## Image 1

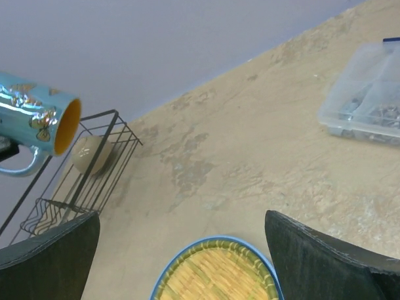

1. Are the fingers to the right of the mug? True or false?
true
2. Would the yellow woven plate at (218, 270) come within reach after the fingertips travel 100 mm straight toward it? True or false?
false
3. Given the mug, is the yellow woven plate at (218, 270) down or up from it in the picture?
down
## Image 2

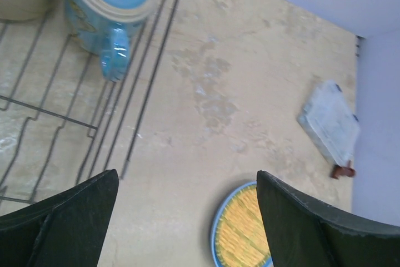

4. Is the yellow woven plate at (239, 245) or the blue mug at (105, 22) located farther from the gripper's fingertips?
the yellow woven plate
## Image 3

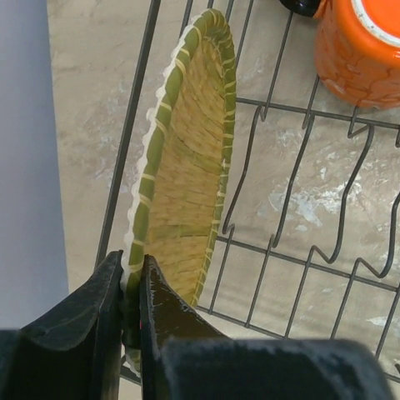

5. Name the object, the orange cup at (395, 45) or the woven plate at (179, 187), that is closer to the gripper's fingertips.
the woven plate
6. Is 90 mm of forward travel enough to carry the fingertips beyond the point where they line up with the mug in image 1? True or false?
false
